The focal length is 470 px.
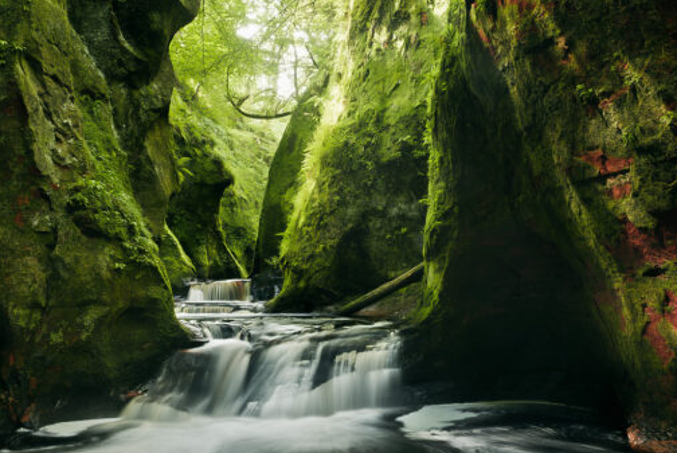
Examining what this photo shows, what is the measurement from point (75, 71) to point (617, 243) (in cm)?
650

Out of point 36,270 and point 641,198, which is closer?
point 641,198

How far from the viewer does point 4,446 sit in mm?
4186

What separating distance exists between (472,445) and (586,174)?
2.74m

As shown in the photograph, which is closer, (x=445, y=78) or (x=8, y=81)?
(x=8, y=81)

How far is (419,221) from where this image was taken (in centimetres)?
980

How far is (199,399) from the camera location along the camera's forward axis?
565cm

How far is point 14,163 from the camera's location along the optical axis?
468cm

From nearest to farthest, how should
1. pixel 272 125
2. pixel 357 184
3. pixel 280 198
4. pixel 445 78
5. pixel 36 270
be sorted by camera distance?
1. pixel 36 270
2. pixel 445 78
3. pixel 357 184
4. pixel 280 198
5. pixel 272 125

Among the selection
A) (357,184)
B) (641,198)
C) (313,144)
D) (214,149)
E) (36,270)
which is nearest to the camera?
(641,198)

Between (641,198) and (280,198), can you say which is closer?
(641,198)

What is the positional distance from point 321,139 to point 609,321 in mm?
9303

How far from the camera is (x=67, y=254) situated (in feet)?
16.1

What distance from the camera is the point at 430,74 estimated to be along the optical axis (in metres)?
6.31

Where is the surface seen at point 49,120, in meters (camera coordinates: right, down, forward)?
(-2.86, -1.03, 5.13)

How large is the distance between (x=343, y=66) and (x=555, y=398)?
1052 cm

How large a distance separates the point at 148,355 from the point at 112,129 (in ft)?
10.0

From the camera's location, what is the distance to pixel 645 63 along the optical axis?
3.55 m

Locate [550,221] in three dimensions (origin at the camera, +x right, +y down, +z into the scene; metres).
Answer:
(2.33, -0.05, 4.95)

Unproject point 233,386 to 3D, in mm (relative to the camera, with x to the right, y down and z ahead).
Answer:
(-1297, 2024, 5894)

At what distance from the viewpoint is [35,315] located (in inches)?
181

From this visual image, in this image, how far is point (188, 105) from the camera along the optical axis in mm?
16679

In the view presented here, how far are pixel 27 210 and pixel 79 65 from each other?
2632mm
